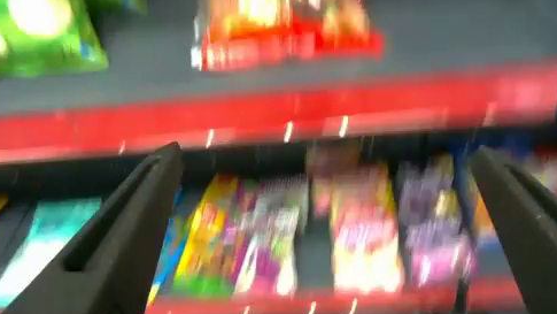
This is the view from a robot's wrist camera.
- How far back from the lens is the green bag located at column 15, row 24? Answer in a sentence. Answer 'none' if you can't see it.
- The distance between the lens and the green bag located at column 15, row 24 is 14.8 inches.
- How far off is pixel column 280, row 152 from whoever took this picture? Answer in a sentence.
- The camera is separated from pixel column 280, row 152 by 30.5 inches.
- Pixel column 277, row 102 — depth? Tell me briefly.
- Pixel column 277, row 102 is at a depth of 12.9 inches.
